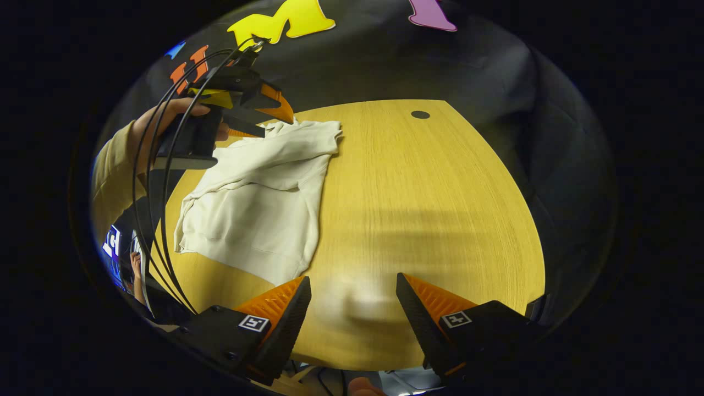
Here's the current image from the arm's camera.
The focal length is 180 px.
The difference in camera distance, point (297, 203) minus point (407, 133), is -8.5 cm.
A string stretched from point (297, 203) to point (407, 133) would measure 30.5 cm.
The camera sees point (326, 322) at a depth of 18.2 cm.
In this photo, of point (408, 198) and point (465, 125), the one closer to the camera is point (408, 198).
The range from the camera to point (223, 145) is 57.2 cm.
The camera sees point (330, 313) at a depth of 18.9 cm.
